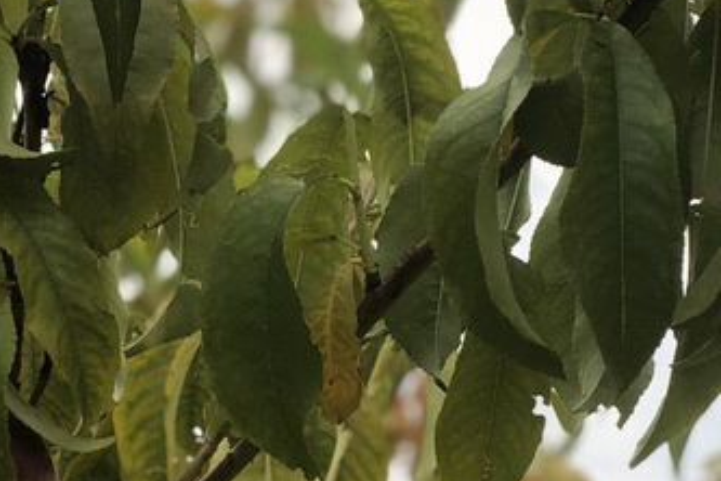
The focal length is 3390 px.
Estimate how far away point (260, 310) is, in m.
0.969
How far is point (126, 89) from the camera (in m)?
0.983
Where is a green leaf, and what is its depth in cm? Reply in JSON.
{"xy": [624, 202], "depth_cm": 92.1}
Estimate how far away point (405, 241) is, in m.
1.012
